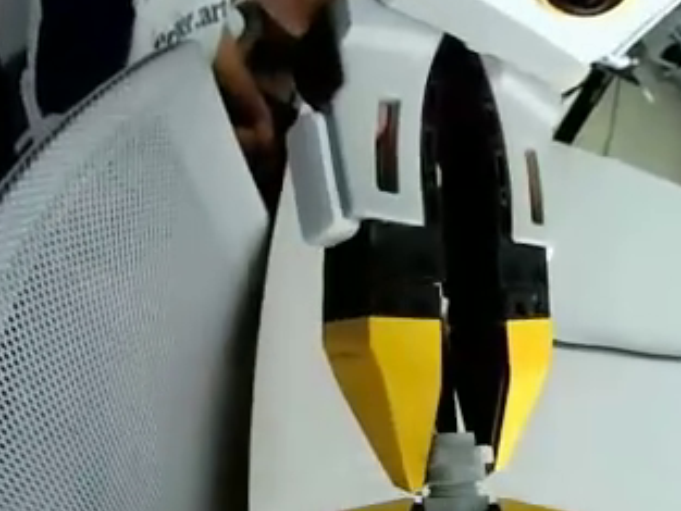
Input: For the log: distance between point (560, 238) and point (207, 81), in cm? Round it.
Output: 36 centimeters.
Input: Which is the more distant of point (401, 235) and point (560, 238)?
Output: Point (560, 238).
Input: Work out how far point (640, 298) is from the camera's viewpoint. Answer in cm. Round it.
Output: 40 centimeters.
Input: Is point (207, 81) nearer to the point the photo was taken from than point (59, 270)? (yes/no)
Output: No.
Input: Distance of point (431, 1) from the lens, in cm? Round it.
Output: 10 centimeters.
